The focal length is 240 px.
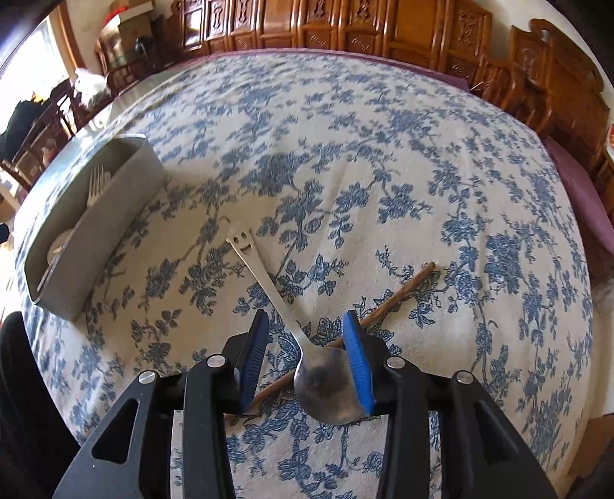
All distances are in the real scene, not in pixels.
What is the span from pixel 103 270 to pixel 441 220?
32.1cm

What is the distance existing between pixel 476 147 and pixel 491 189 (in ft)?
0.280

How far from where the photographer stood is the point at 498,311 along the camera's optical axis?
0.136 m

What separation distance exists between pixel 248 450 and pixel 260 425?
2.1 centimetres

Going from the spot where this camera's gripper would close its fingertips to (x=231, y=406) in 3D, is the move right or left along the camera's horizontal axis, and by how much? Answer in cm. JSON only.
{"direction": "left", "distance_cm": 2.5}

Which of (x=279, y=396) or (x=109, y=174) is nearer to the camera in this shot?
(x=279, y=396)

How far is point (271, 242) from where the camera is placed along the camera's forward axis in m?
0.174

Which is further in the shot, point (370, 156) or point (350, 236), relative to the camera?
point (370, 156)

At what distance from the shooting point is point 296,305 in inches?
5.93

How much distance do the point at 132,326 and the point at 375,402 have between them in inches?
7.11

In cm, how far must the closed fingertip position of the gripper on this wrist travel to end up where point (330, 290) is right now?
3.3

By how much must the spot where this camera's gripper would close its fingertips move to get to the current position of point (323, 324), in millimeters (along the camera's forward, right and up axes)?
(15, 10, -4)

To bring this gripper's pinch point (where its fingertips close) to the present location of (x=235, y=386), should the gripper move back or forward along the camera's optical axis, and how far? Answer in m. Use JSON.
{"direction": "back", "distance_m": 0.061}

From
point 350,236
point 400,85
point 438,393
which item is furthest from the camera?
point 400,85

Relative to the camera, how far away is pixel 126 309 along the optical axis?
0.153 m

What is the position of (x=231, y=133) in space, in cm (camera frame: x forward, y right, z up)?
(25.2, -9.2, 15.5)

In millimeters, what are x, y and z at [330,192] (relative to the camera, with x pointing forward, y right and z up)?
(194, 21, 57)

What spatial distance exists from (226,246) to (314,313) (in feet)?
0.276

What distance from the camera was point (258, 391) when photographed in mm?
126

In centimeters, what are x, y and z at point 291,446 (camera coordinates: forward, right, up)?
(10.8, -0.8, -11.2)

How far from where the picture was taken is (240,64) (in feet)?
1.402

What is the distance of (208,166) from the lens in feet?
0.732

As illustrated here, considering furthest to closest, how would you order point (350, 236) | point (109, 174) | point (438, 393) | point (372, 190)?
point (109, 174) > point (372, 190) > point (350, 236) > point (438, 393)

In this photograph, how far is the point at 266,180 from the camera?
8.00 inches

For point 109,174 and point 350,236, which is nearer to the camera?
point 350,236

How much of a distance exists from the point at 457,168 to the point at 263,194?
20.8 centimetres

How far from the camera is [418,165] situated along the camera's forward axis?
209 mm
